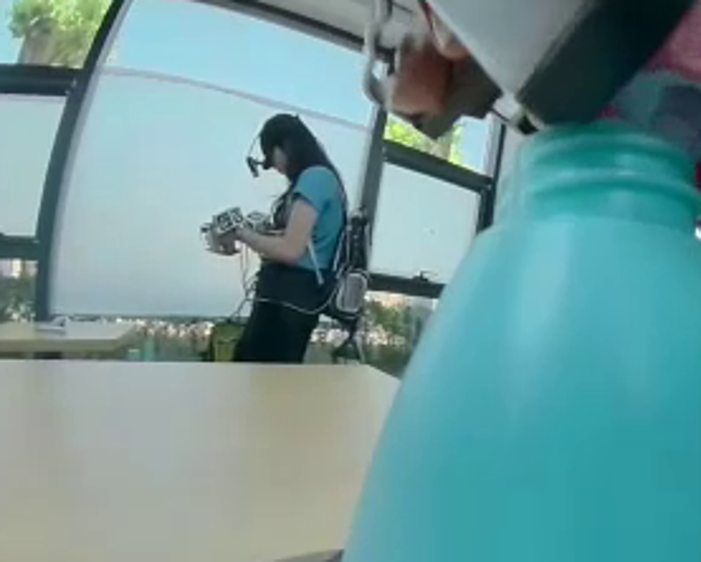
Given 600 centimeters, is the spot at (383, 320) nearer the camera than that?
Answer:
yes
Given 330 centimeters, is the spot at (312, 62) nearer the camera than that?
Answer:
yes
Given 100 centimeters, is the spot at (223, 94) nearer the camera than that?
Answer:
no
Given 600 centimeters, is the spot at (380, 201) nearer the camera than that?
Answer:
yes
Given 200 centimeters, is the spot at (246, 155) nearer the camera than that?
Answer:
no
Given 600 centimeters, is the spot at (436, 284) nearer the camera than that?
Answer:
yes
